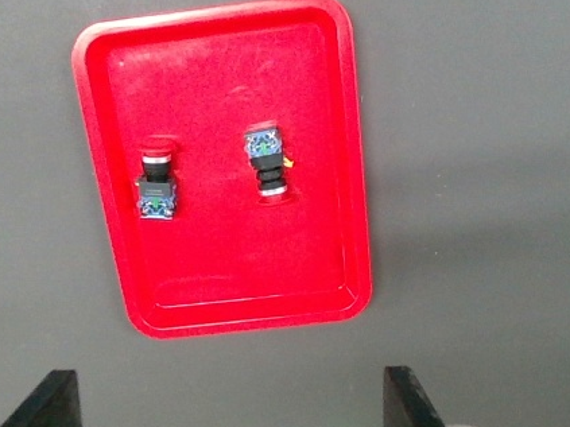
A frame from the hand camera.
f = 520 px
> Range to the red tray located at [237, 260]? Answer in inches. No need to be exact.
23 in or so.
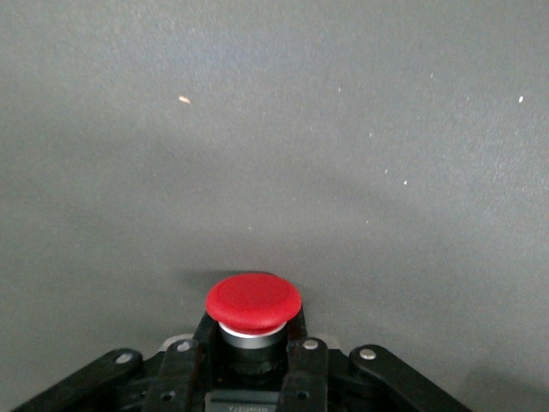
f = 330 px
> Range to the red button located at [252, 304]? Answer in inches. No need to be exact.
5 in or so.
